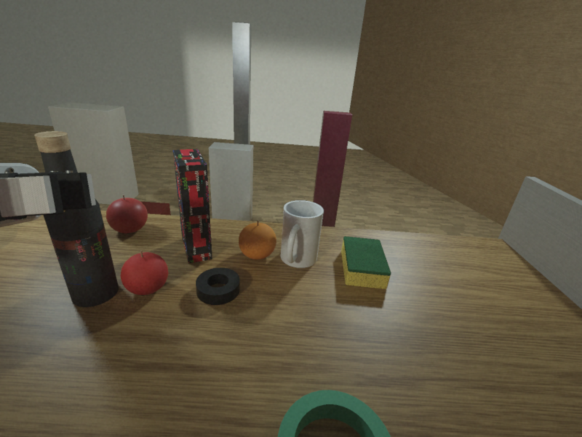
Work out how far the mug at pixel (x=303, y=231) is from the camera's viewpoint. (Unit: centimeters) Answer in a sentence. Its depth is about 51.3 centimetres.
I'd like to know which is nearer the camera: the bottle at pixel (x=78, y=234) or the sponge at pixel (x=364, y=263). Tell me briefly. The bottle, I think.
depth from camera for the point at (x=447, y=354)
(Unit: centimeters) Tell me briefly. Estimated at 40.3 centimetres.
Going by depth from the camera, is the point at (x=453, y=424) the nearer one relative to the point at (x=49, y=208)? no
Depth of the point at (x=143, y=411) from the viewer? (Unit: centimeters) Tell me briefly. About 31.2 centimetres from the camera.
